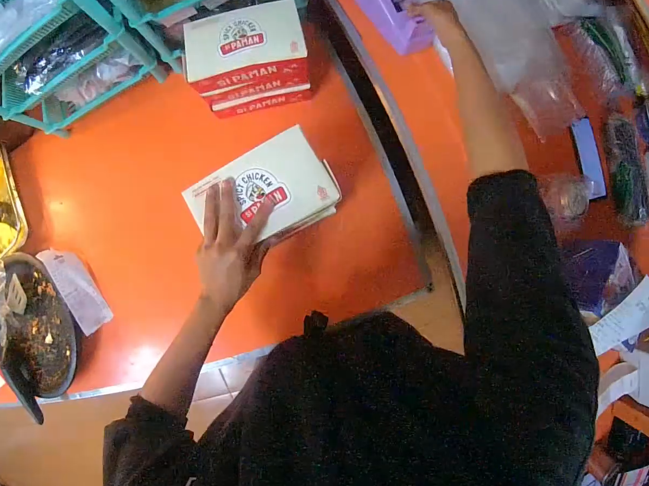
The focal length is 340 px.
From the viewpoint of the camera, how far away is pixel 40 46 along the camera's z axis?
0.35 metres

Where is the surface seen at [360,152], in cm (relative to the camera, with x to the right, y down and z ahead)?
(6.9, -16.6, 59.8)

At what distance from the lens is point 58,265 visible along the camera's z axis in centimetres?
52.3

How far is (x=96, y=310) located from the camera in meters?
0.56

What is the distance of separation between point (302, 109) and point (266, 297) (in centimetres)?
37.1

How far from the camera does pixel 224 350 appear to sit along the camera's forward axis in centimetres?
57.5

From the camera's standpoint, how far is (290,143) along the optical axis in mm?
410

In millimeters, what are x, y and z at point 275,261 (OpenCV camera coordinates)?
(-88, 34, 596)

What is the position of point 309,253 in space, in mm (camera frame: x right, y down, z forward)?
(-27, 19, 602)

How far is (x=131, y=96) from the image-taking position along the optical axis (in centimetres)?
57.9

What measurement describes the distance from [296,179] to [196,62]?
0.23m

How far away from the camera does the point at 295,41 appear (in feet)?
1.32

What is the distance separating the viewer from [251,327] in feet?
1.92

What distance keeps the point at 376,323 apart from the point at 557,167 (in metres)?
0.39

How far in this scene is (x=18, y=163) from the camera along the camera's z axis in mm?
546

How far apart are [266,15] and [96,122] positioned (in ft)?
1.51

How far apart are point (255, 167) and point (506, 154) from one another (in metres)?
0.30
